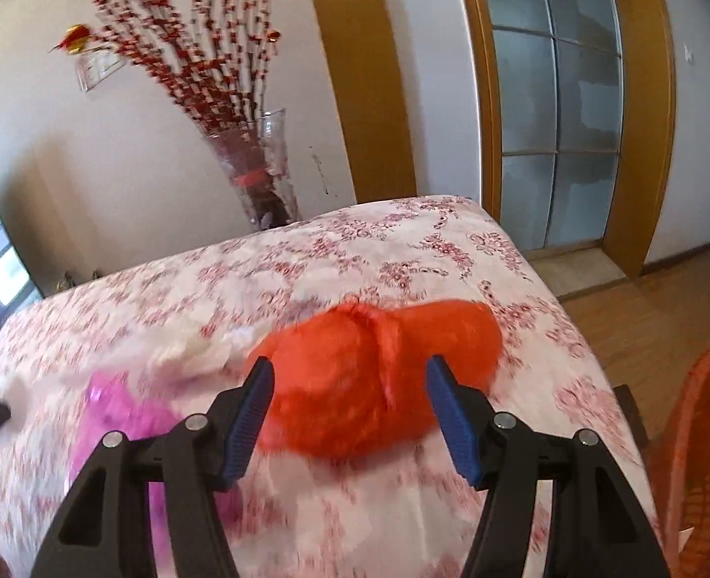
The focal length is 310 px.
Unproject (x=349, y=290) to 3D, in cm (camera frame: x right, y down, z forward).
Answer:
(-0.4, 0.2, 26.3)

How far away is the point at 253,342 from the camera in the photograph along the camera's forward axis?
0.234 meters

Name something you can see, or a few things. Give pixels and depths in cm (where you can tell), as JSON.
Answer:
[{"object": "orange bag", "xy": [352, 410], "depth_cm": 12.9}, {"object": "pink bag", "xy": [119, 410]}, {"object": "glass-paned door", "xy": [556, 111]}, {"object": "orange mesh basket", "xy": [700, 460]}]

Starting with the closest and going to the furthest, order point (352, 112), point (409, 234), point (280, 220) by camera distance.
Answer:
point (409, 234) < point (280, 220) < point (352, 112)

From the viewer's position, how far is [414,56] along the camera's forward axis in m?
0.560

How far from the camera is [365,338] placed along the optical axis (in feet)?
0.480

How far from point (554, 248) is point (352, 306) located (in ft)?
5.113

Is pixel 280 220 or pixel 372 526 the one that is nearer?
pixel 372 526

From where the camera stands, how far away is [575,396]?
0.147 meters

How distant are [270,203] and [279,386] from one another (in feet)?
1.267

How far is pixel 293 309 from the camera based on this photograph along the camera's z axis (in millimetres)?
258

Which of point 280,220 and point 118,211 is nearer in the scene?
point 280,220

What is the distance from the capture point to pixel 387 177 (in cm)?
74.8

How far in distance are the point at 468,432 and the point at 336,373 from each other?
0.074 meters

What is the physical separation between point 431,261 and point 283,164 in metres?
0.303

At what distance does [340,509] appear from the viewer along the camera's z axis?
5.12 inches

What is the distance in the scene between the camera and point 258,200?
0.456m

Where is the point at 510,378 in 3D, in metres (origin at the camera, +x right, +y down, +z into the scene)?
(0.099, 0.057, 0.170)
